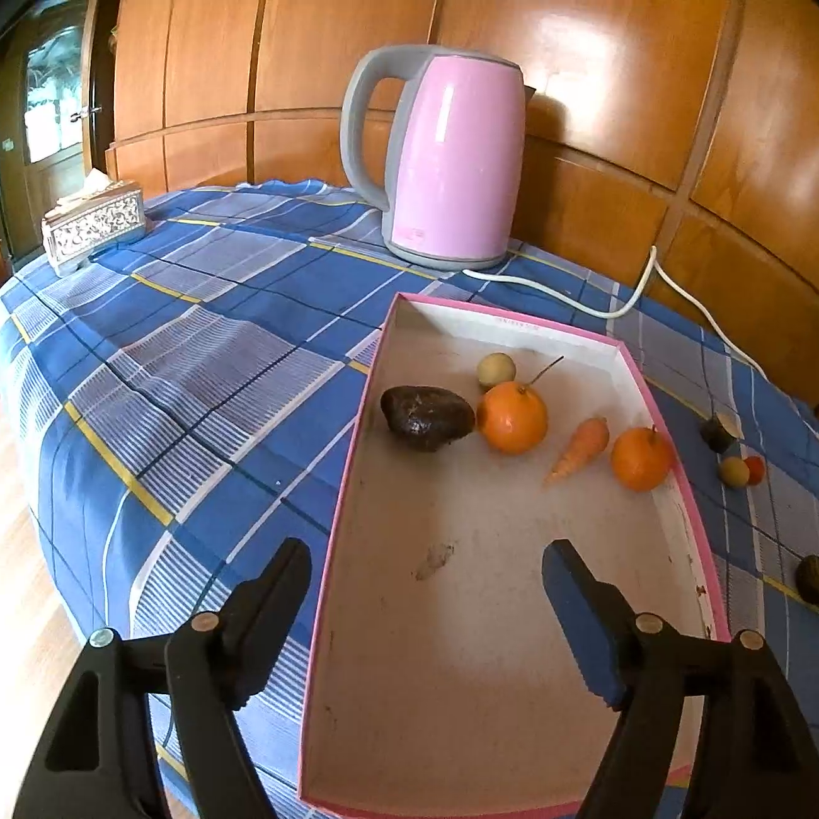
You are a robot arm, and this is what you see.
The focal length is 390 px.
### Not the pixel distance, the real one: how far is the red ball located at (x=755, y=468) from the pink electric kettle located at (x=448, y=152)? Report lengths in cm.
~40.3 cm

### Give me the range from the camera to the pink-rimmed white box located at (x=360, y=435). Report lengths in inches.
The camera is 7.5 in from the pink-rimmed white box located at (x=360, y=435).

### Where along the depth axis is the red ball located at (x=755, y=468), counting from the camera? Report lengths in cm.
24.5 cm from the camera.

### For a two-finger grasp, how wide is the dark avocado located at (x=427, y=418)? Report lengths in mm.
Just about 48 mm.

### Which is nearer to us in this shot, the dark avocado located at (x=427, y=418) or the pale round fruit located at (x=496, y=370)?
Closer: the dark avocado

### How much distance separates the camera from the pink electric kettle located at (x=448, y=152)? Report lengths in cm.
29.4 cm from the camera.

